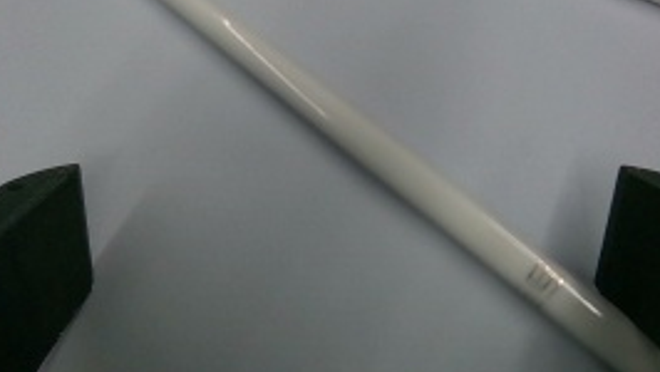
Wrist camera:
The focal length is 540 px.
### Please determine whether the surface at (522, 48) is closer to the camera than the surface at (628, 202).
no

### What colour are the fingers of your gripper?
They are black, or a very dark green-black.

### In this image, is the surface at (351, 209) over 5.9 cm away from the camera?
yes

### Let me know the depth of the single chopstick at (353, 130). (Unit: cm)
Roughly 11.0 cm.

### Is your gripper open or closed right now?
It is open, with the two fingers spread well apart.

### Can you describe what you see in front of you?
A long, glossy, cream-white stick lies diagonally across a plain, light grey surface, with a small marking near its lower right end. Your two dark gripper fingers show at the left and right edges, and a bit of something dark peeks in at the top right corner.

